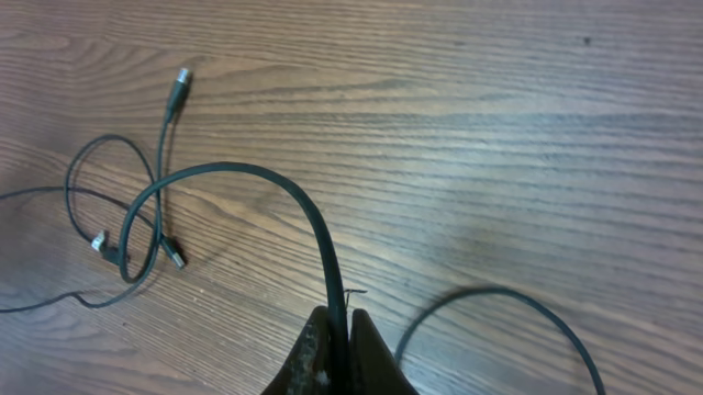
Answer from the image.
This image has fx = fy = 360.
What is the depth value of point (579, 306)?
Approx. 217 mm
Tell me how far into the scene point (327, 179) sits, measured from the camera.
Approx. 274 mm
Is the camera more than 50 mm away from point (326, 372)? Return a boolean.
True
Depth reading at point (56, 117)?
Approx. 382 mm
